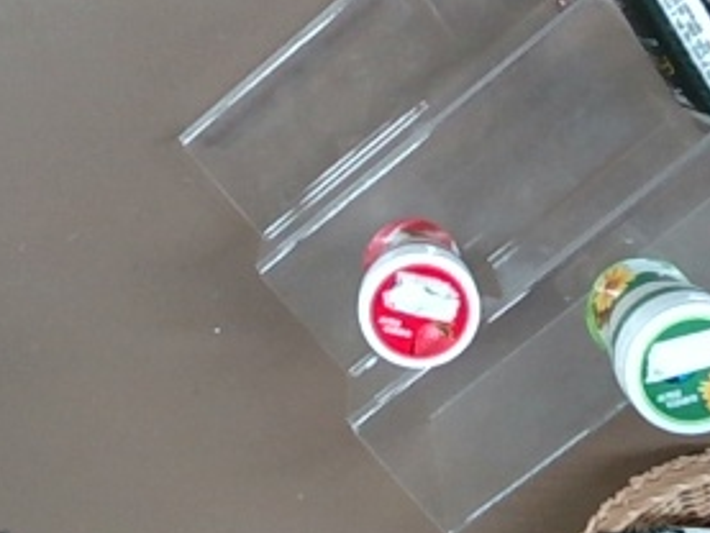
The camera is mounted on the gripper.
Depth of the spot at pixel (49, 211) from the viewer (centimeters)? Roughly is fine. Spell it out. fifty-nine centimetres
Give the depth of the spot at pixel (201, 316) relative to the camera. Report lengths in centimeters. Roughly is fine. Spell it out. sixty-one centimetres
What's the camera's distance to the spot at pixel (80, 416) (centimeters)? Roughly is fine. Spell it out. sixty-three centimetres
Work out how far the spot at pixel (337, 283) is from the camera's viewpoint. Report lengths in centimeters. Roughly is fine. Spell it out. fifty-nine centimetres
